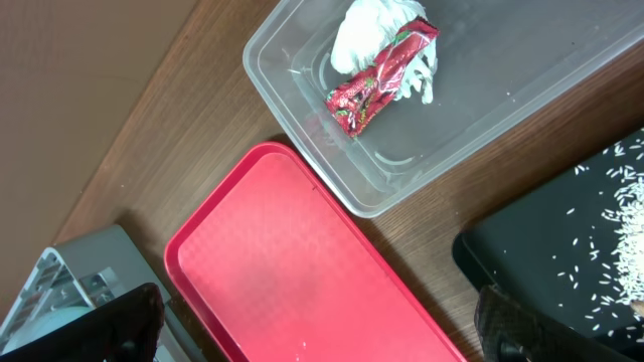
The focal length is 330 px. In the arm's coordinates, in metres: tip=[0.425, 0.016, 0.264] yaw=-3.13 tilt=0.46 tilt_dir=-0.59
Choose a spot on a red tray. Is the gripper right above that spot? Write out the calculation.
Red tray: at (296, 295)
Spot straight below the gripper: (405, 189)
Offset right in the image: about -0.146 m
Offset up in the image: about -0.172 m
Image right, in the arm's axes = (cos(yaw), sin(yaw)) = (cos(-3.13), sin(-3.13)) = (-1.000, -0.012)
Image up, in the arm's axes = (-sin(yaw), cos(yaw)) = (0.012, -1.000)
Move = offset right * image right + offset up * image up = -0.146 * (-1.000, -0.012) + (-0.172) * (0.012, -1.000) = (0.144, 0.174) m
Target = tip + move = (0.425, 0.016) + (0.144, 0.174) = (0.569, 0.190) m
Distance to move = sqrt(0.144^2 + 0.174^2) = 0.226 m
Lined up (within 0.02 m)? 0.226 >= 0.02, so no
